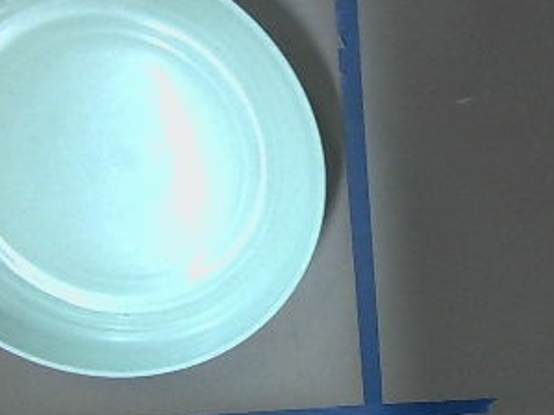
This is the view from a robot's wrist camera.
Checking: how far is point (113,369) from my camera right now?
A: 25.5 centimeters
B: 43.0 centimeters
B
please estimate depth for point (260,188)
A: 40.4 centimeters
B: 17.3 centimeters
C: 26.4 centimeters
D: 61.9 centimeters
A
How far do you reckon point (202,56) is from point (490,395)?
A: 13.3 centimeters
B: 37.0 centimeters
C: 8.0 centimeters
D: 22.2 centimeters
D
